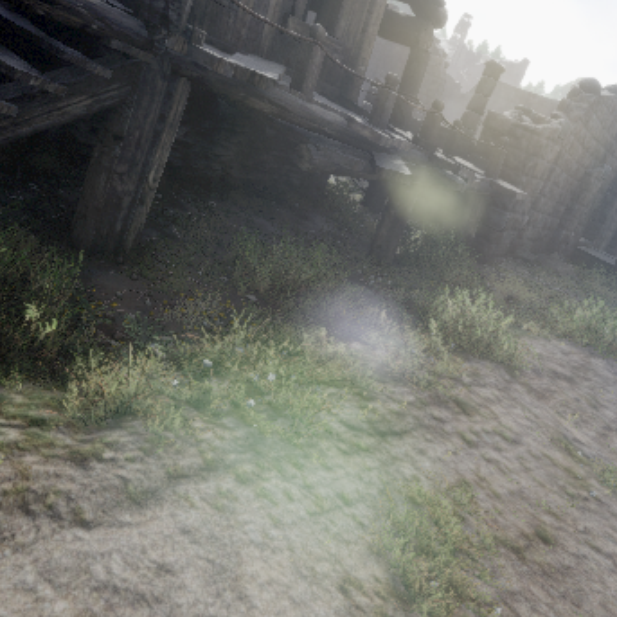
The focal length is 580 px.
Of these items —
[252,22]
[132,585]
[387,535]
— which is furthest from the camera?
[252,22]

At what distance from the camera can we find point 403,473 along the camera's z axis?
398cm

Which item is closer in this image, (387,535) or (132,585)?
(132,585)

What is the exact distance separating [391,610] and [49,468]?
5.80 ft

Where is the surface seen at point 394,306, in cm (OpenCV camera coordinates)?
(118, -4, 757)

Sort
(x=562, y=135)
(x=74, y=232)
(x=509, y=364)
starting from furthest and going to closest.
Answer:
1. (x=562, y=135)
2. (x=509, y=364)
3. (x=74, y=232)

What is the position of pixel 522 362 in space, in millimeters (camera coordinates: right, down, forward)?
(2540, 633, 6553)

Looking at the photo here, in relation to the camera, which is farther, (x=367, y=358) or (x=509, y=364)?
(x=509, y=364)

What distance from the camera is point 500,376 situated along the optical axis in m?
6.12

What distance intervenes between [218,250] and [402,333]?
2.41 metres

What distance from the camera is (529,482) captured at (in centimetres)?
442

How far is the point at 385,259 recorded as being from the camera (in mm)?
9416

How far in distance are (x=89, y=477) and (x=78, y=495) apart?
0.13 meters

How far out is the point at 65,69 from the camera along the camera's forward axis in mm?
5087

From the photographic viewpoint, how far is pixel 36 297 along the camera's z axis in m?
4.40

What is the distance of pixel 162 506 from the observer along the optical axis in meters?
3.04

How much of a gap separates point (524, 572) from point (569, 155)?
1316cm

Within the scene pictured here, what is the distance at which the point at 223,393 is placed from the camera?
4241mm

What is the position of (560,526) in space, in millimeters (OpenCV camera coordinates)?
(1815, 1553, 4032)

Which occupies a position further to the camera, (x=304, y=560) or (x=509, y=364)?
(x=509, y=364)

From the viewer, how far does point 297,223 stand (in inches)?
371

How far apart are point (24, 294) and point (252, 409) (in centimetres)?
170

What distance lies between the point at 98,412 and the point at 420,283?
20.1 feet
